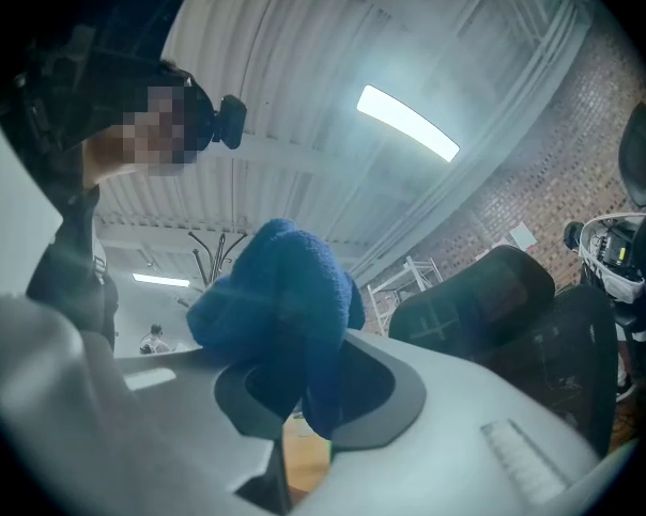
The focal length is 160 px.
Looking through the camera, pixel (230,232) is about 8.1 ft away.
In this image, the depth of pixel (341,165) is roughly 5.2 ft.
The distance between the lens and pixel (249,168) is 5.3 ft.
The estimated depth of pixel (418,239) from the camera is 8.2 ft.
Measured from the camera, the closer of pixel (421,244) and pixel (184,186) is pixel (184,186).
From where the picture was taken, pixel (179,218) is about 6.4 ft away.
